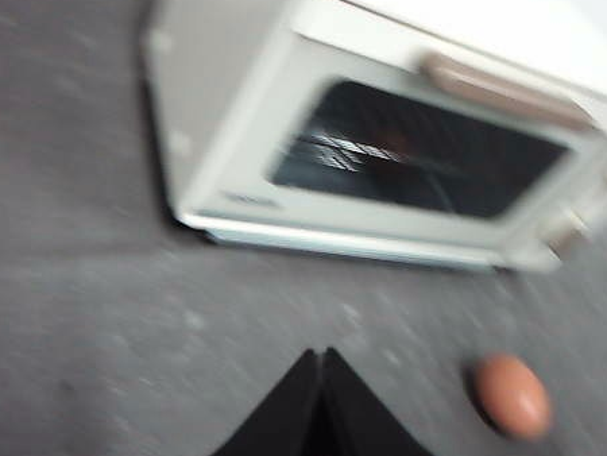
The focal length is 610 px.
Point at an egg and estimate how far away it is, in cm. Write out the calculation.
Position in the image: (513, 397)
Edges: (481, 415), (538, 379)
Span in the image = sqrt((538 - 481)**2 + (415 - 379)**2) = 67 px
True span ~ 4.8 cm
Depth = focal length * true span / span in the image = 610 * 4.8 / 67 = 43.7 cm
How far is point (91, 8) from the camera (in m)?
0.567
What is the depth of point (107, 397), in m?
0.317
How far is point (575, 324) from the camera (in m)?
0.591
